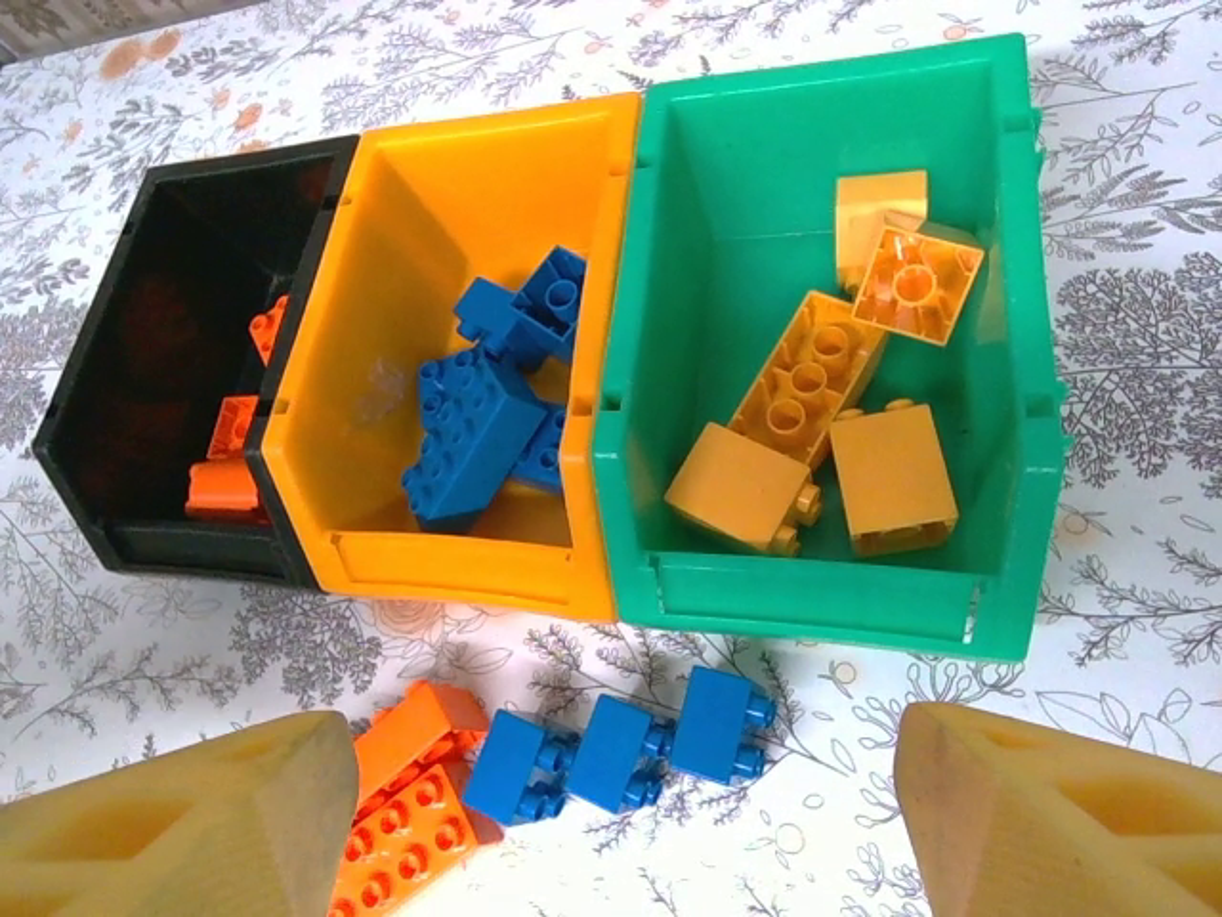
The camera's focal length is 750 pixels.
Would you mind estimating how wide the orange lego near [892, 476] is? A rough figure will do.
Answer: 3 centimeters
Determine the length of the yellow-orange bin near [451, 201]. A rough figure will do.
Answer: 18 centimeters
How long is the orange lego near [892, 476], measured along its longest visible side? A rough figure will do.
Answer: 5 centimeters
Between the yellow-orange bin near [451, 201] and the red-orange lego near [422, 831], which is at greater depth?
Answer: the yellow-orange bin
How far does the camera sit from the orange lego near [892, 476]? A rough figure will do.
Answer: 23 centimeters
